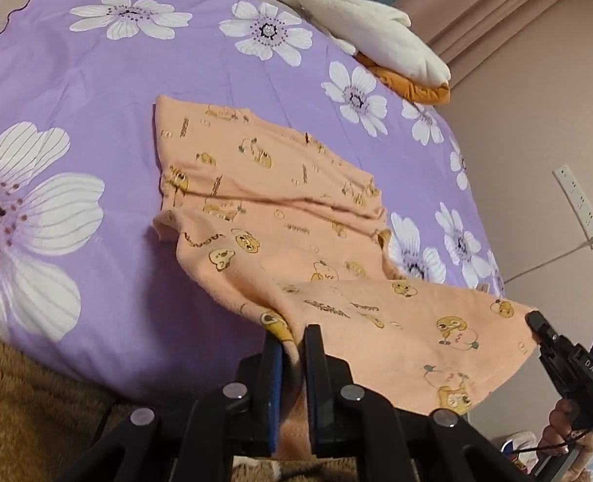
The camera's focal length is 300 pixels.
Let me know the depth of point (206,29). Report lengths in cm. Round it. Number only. 48
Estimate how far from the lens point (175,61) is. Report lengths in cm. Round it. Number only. 38
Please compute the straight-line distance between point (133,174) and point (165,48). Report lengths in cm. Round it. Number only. 29
